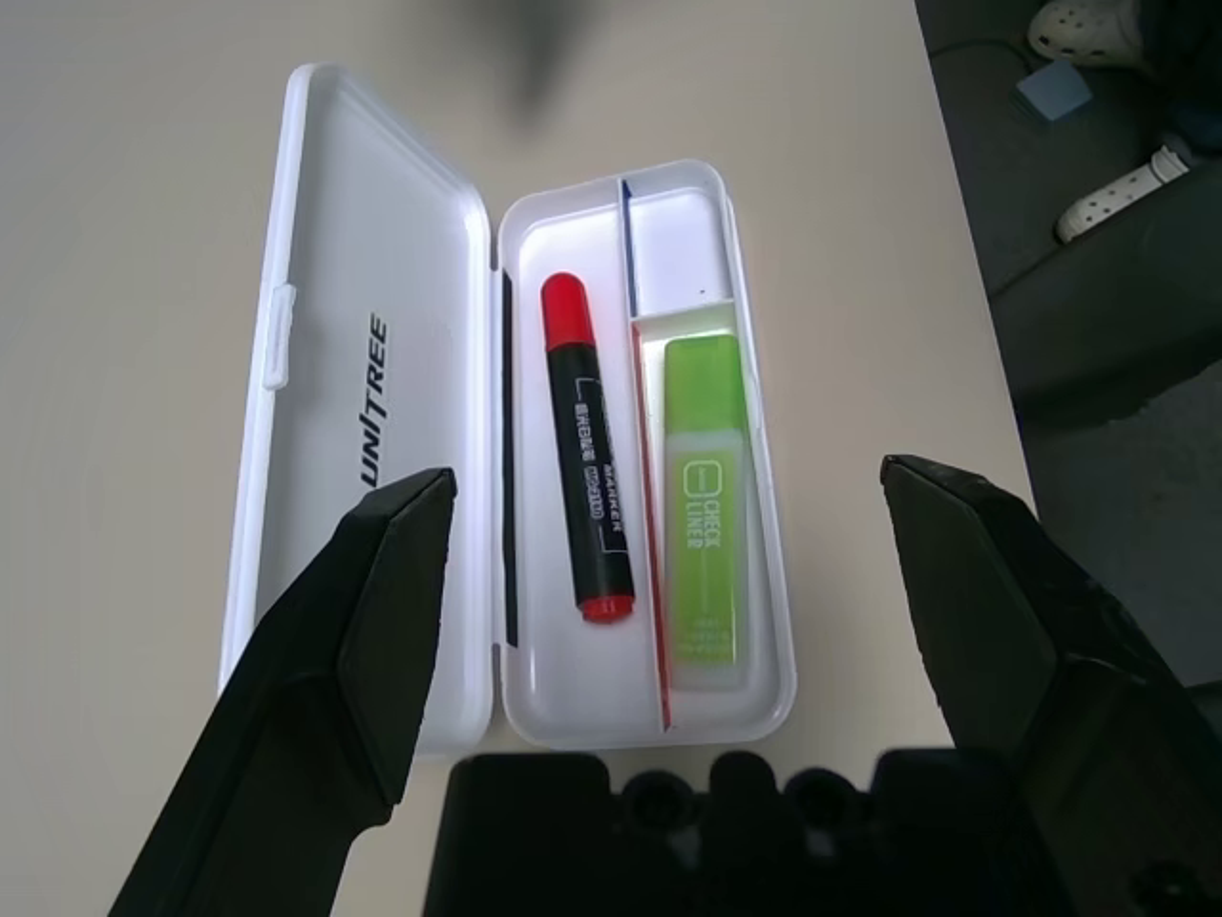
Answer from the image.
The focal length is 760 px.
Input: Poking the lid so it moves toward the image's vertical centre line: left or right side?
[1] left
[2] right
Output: 1
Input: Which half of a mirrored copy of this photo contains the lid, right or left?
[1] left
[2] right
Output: 2
